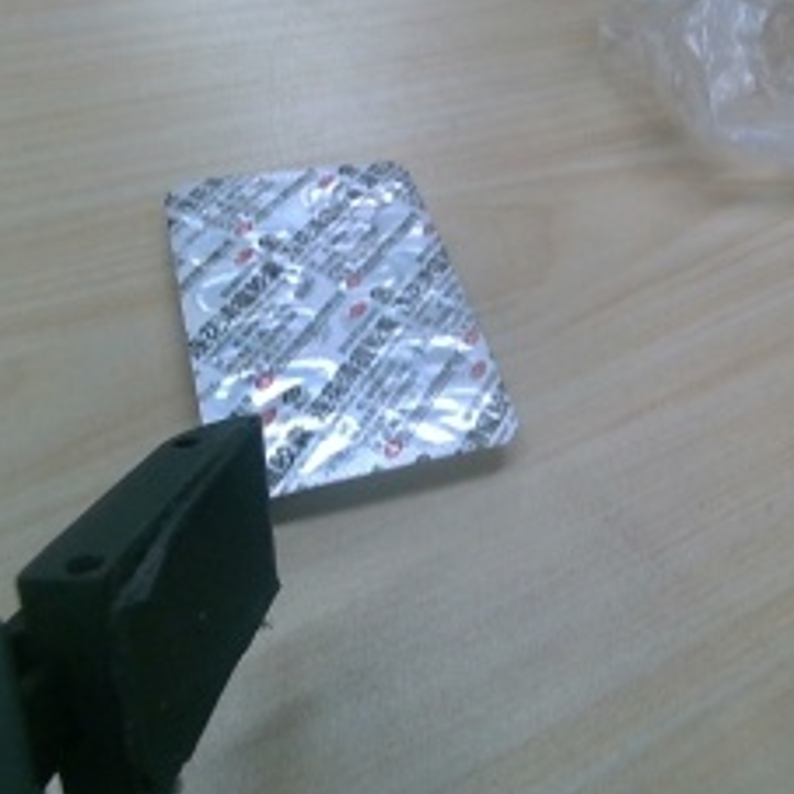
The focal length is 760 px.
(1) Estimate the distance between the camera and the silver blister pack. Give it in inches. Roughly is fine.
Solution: 6
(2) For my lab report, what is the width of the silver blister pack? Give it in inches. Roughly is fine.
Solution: 2
